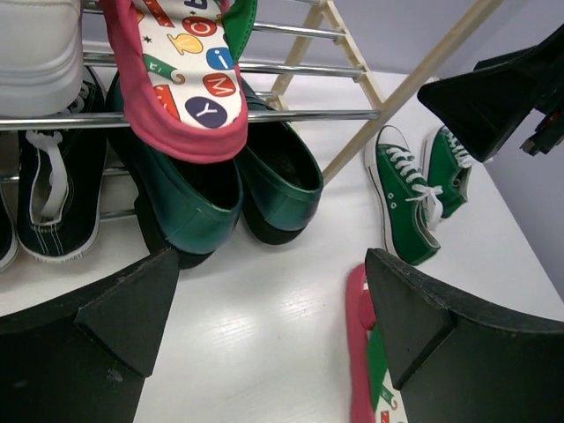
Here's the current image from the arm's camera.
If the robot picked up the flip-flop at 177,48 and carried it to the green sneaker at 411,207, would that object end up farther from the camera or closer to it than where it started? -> Farther
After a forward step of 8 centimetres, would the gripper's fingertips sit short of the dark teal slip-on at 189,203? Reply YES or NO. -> YES
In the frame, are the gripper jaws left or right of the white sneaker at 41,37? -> Right
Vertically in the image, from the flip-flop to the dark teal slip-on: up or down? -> Down
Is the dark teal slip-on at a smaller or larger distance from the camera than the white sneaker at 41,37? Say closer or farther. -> Farther
